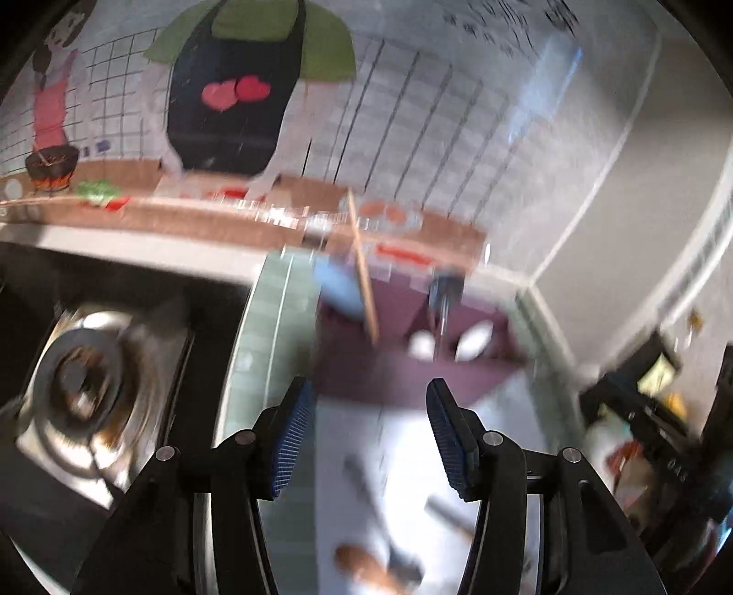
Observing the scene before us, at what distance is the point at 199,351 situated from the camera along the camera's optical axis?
9.50 inches

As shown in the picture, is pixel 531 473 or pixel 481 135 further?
pixel 481 135

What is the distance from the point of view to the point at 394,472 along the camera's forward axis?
0.229 meters

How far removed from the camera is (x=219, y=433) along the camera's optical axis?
198 millimetres

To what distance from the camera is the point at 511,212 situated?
36.5 centimetres

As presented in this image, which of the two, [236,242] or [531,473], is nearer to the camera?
[531,473]

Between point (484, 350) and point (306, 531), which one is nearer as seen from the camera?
point (306, 531)

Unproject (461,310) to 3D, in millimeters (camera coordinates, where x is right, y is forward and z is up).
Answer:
(93, 268, -1)

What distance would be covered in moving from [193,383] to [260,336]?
88 millimetres

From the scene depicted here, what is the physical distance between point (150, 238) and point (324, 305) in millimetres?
334

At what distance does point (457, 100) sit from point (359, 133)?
0.409ft

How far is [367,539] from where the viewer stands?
0.582 ft

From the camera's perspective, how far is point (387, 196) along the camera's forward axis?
1.135 feet

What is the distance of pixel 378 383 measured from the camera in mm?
230

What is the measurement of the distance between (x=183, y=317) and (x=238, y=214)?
0.161 metres

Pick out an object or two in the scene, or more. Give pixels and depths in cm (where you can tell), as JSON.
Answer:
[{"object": "wooden stick", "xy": [363, 270], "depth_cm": 23.8}, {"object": "stove burner", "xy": [83, 389]}, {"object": "purple holder", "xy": [412, 375], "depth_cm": 21.9}]

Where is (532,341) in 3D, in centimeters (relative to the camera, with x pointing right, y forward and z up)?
(28.1, 42.0, -5.4)

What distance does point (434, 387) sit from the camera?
0.101m
